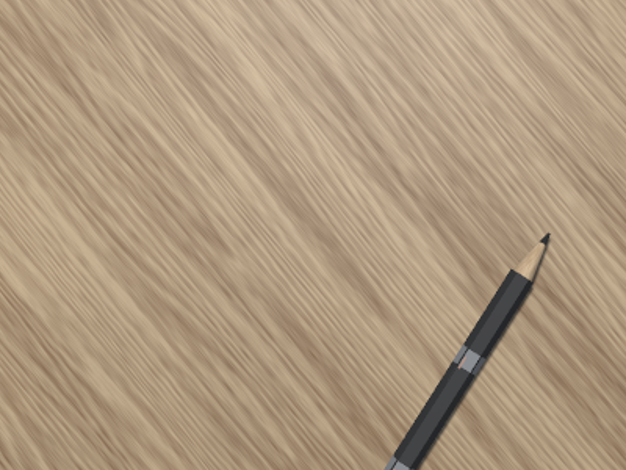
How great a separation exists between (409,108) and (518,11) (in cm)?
5.9

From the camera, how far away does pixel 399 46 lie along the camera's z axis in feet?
1.221

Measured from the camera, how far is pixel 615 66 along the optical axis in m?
0.359

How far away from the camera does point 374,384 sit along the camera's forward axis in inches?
14.42

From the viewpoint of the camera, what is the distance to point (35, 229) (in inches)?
15.33

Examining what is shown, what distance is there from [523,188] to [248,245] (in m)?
0.112

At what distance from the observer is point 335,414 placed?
14.49 inches

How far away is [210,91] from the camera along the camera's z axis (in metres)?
0.382

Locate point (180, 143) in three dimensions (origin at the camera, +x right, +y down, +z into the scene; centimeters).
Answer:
(-5.2, -3.7, 38.3)

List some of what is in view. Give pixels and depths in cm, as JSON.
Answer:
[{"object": "pencil", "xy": [446, 394], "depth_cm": 35.2}]

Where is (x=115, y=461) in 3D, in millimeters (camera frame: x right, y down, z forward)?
(-76, 88, 380)

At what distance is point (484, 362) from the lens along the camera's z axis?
36.1 cm

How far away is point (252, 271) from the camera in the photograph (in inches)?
14.79
